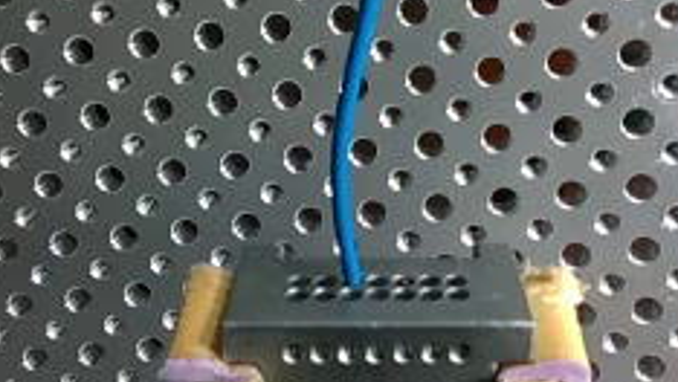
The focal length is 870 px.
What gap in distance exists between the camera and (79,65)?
0.258 m

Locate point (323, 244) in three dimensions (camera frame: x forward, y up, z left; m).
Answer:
(0.265, -0.016, 0.005)

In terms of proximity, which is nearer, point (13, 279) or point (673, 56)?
point (673, 56)

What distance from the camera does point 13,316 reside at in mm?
288

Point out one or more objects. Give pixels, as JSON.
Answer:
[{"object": "black connector", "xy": [375, 293]}]

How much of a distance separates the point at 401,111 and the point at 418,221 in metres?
0.033

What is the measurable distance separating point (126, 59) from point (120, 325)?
0.089 meters

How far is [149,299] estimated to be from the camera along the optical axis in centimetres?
27.9

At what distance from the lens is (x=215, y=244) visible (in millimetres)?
270

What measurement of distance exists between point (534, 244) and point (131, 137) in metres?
0.124

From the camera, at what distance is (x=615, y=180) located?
0.246m

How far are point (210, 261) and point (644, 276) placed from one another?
13.1 cm

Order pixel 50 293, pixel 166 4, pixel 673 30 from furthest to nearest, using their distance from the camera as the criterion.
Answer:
pixel 50 293 → pixel 166 4 → pixel 673 30

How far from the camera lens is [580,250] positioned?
0.853 ft

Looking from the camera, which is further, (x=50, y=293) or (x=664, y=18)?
(x=50, y=293)

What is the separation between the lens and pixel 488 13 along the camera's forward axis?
0.242 m

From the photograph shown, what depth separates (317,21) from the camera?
0.244 m

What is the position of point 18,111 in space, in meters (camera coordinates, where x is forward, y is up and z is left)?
(0.265, 0.024, 0.096)
